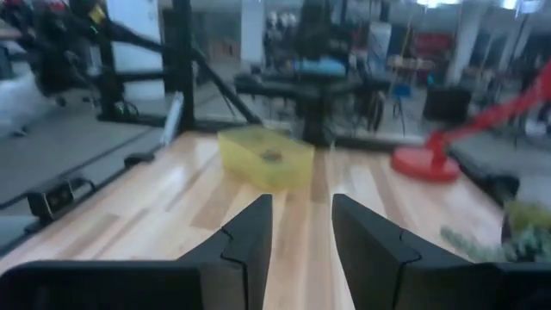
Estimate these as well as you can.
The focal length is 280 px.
the yellow translucent bin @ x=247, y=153 L-R distance from jaws ... 6.7 cm left
gripper advance to level with the yellow translucent bin ... 39.6 cm
